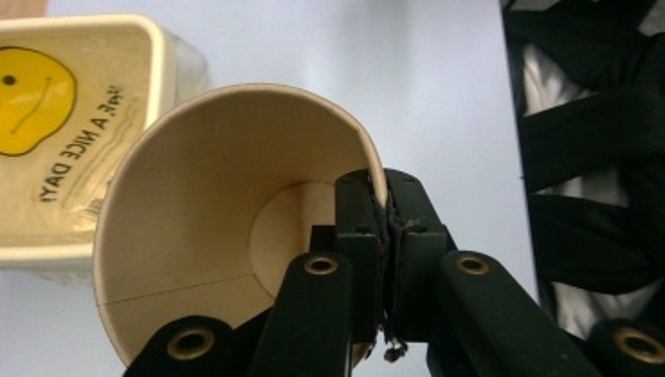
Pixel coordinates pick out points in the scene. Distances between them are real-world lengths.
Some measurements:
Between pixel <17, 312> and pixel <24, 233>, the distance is 10.1 cm.
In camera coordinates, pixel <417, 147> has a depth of 36.1 cm.
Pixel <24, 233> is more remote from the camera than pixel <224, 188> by 15.4 cm.
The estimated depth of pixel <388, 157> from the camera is 36.2 cm.
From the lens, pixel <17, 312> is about 36.3 cm away.
